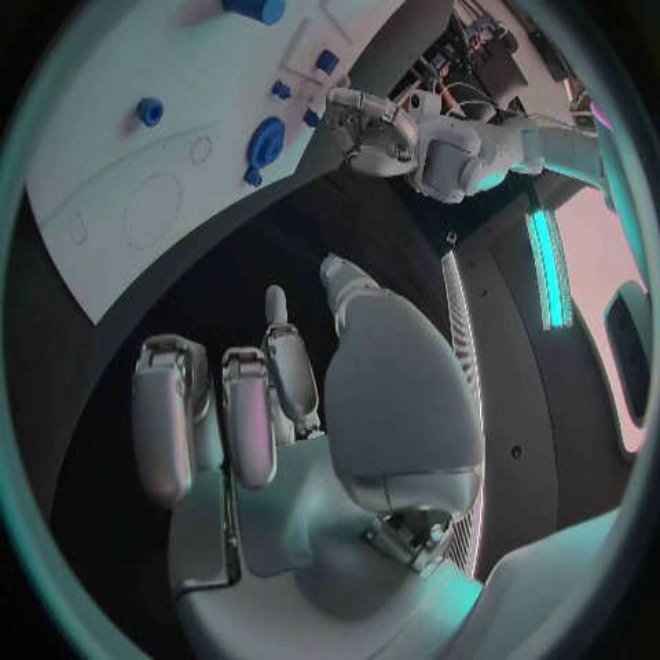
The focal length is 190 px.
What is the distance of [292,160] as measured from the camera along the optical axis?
305 millimetres

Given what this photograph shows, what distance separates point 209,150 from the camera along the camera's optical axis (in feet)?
0.425

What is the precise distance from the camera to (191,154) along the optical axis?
0.114m

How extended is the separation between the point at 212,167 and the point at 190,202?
4.0 centimetres

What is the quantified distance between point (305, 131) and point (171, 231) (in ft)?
0.866

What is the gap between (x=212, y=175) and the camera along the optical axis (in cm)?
15.8

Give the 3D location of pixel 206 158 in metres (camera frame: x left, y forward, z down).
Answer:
(0.119, 0.135, -0.138)

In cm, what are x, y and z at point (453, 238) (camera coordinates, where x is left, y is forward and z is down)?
(-200.9, 236.6, -114.2)

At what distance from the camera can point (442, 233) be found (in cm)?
238.4

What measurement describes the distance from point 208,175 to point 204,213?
0.162 ft

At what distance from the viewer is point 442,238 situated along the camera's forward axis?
242.1 cm

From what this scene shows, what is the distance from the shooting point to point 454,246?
2.418m

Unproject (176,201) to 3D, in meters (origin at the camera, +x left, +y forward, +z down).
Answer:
(0.149, 0.134, -0.103)

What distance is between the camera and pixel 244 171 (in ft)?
0.678

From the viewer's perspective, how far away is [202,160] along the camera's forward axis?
131 millimetres
